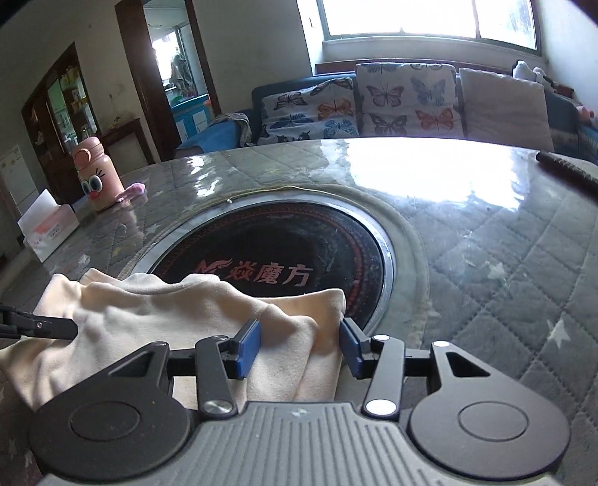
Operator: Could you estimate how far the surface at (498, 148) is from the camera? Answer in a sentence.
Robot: It's 0.36 m away.
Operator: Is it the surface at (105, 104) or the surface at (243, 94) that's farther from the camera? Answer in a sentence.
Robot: The surface at (105, 104), it's more distant.
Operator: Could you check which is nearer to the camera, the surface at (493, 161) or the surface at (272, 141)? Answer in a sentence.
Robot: The nearer one is the surface at (493, 161).
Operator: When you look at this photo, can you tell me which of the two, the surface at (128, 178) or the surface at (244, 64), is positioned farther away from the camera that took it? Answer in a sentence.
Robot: I think the surface at (244, 64).
